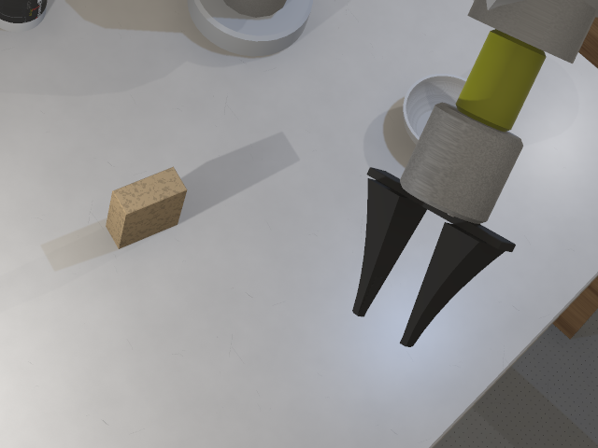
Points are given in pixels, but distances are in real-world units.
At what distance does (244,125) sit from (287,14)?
5.01 inches

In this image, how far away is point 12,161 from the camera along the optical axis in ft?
4.771

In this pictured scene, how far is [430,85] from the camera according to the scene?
5.124ft

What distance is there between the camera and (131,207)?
137.6 centimetres

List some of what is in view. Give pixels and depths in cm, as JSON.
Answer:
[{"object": "box", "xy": [146, 207], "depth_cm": 138.2}]

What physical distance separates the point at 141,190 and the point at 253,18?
10.19 inches

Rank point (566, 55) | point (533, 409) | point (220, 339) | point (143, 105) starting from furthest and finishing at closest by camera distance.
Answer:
point (533, 409)
point (143, 105)
point (220, 339)
point (566, 55)

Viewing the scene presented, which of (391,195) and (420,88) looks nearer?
(391,195)

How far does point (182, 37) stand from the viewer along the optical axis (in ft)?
5.118

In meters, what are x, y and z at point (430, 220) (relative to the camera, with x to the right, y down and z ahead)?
(0.131, -0.003, 1.516)

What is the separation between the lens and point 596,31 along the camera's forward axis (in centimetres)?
190.9

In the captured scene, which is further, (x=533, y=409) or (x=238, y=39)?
(x=533, y=409)

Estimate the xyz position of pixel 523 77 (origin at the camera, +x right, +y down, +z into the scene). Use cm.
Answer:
(14.4, -9.4, 97.5)

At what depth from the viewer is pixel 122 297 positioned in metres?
1.410

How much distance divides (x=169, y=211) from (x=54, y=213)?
11.1 centimetres

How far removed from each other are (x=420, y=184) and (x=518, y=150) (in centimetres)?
6.7

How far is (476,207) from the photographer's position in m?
0.981

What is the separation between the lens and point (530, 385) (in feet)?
7.594
